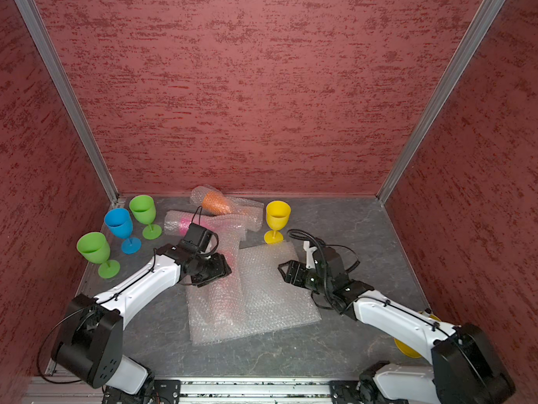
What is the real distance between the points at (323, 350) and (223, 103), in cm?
83.5
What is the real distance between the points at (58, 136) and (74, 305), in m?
0.668
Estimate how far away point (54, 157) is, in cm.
86.3
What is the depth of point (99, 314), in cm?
46.9
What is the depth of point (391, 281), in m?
0.988
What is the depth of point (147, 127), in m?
1.009
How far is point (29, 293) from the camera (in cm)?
76.6
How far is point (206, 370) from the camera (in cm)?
80.0
